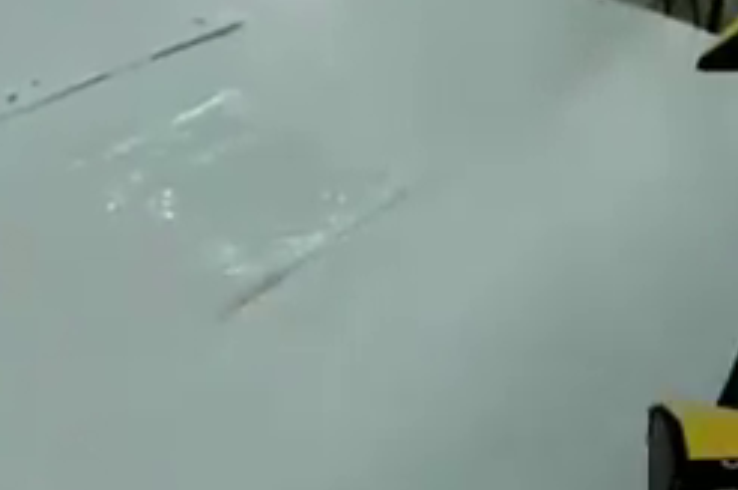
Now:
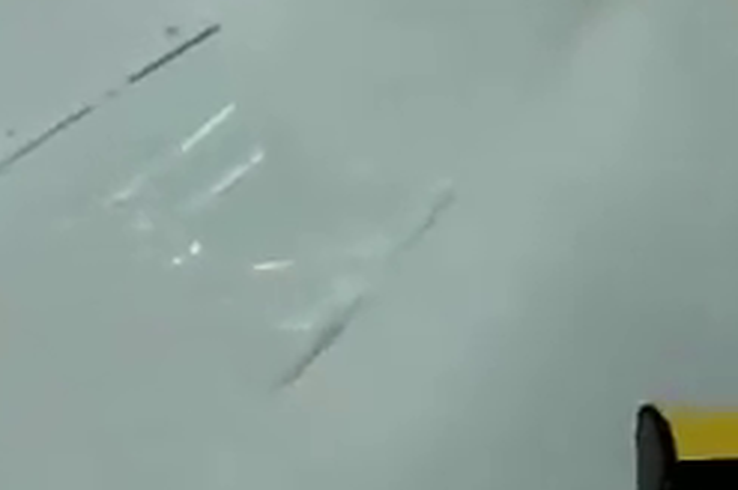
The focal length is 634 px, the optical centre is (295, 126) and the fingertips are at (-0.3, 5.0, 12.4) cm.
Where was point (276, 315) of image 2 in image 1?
[226, 264]
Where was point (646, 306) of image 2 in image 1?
[566, 311]
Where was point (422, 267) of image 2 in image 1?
[367, 246]
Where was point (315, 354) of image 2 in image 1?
[251, 296]
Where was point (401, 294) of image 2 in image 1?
[341, 264]
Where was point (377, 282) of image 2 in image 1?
[326, 249]
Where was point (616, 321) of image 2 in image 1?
[535, 319]
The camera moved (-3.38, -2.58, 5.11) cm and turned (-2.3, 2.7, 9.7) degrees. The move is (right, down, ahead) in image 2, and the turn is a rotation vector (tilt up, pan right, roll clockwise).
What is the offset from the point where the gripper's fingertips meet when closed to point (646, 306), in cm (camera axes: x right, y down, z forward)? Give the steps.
In image 1: (566, 311)
Lens distortion: too large to triangulate
Depth by eye ≈ 29.5 cm
Right of the camera ≈ 19.0 cm
Down from the camera ≈ 9.7 cm
From the fingertips = (right, down, depth) − fingertips = (19.0, 9.7, 29.5) − (-0.3, 5.0, 12.4) = (19.3, 4.7, 17.1) cm
Between the fingers? no
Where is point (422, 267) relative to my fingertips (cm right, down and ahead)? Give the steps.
In image 1: (367, 246)
Lens distortion: small
With the camera's turn undone = (367, 246) rotated by (2.3, -2.7, -9.7) degrees = (353, 208)
Shift in x = 353 − 422 = -69 px
Pixels from centre = 353 − 295 = 58 px
Depth = (focal length × move right − pixels from centre × move ahead) / shift = (634 × (-3.38) − 58 × 5.11) / (-69) = (-2142.92 − 296.38) / (-69) = -2439.3 / (-69) = 35.4 cm
Right of the camera ≈ 7.3 cm
Down from the camera ≈ 8.1 cm
From the fingertips = (right, down, depth) − fingertips = (7.3, 8.1, 35.4) − (-0.3, 5.0, 12.4) = (7.6, 3.1, 23.0) cm
Between the fingers? no
